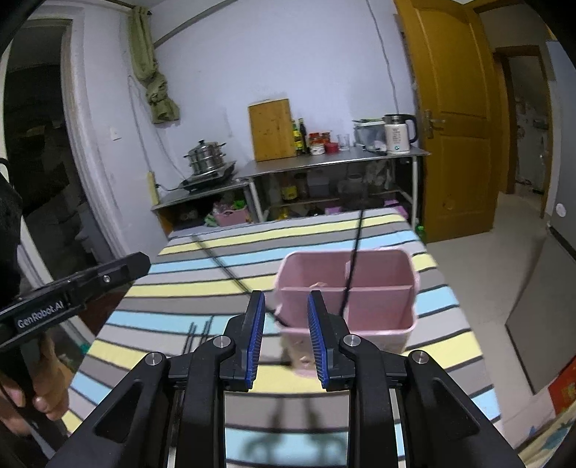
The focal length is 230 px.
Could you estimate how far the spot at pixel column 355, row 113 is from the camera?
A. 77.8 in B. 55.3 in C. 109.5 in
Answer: B
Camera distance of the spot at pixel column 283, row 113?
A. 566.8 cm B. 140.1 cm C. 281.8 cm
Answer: B
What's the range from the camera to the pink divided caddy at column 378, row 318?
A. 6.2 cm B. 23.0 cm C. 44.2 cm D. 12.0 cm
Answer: B
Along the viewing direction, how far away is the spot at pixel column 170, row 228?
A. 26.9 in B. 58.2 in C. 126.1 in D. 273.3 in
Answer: B
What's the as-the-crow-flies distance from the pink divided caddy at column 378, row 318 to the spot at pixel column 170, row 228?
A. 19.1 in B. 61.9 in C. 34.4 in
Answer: B
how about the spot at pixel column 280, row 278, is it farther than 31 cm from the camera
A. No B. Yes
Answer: A
